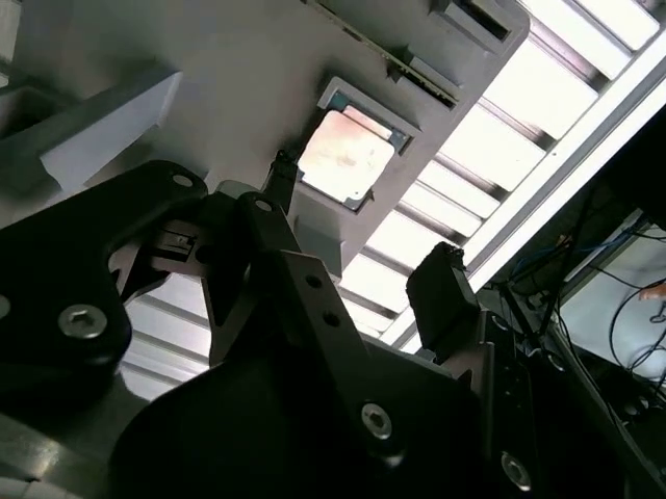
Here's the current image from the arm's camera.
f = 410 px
**I'm trying to figure out how much farther back the point at (104, 150) is than the point at (23, 421). Any idea?**
10.7 cm

**Say the depth of the point at (415, 243).**
28.4 cm

**Camera distance of the point at (646, 287)?**
120.3 cm

**closer one? the point at (534, 301) / the point at (145, 200)**
the point at (145, 200)

**What distance separates the point at (570, 355) from the camera?**
106.5 cm

**What's the 3D distance the point at (646, 287) to the point at (104, 150)?**
146.7 cm

